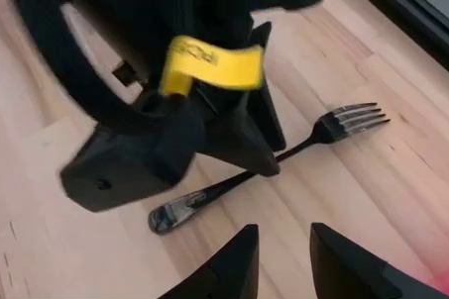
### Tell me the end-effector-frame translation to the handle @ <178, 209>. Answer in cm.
The gripper should go 6.8 cm left, 4.7 cm down and 11.7 cm forward.

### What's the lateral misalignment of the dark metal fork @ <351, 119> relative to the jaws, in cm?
It's 6.1 cm right.

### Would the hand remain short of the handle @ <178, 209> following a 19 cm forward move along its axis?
no

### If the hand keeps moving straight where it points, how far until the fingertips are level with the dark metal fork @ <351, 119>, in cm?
Around 15.2 cm to go.

